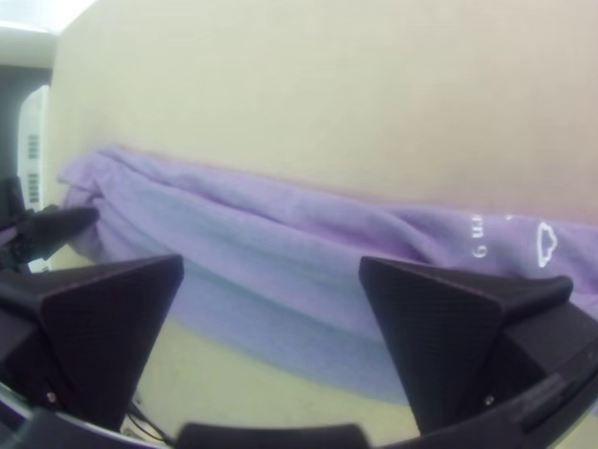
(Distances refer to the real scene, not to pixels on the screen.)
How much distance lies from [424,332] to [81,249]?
0.332 metres

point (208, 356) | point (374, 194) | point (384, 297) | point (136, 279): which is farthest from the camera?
point (208, 356)

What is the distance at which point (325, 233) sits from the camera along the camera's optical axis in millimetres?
152

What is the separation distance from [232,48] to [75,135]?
12.39 inches

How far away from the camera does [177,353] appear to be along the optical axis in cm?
28.5

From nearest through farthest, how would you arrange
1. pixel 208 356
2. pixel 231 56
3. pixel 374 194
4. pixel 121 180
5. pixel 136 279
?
1. pixel 136 279
2. pixel 374 194
3. pixel 231 56
4. pixel 121 180
5. pixel 208 356

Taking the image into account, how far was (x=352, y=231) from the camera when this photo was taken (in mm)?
147

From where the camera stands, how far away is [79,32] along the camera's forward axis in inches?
11.60

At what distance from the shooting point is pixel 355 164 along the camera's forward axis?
167mm

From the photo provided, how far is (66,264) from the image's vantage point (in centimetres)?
40.7

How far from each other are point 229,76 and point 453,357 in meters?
0.216

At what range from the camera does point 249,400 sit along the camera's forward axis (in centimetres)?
25.1

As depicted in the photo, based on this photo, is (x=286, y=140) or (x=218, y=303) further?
(x=218, y=303)

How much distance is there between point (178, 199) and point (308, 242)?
3.93 inches

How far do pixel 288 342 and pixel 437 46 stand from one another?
22.8 centimetres

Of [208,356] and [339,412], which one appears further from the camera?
[208,356]

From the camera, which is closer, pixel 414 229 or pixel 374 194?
pixel 414 229

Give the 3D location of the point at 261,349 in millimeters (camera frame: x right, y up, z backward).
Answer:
(-29, -105, -221)

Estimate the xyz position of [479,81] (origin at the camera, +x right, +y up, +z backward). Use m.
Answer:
(0.107, 0.078, -0.125)

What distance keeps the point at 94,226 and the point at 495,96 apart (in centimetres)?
35.2

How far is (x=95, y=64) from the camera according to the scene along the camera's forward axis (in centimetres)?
27.4

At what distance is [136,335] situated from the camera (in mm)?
69

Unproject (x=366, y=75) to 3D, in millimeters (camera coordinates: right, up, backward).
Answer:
(43, 89, -152)
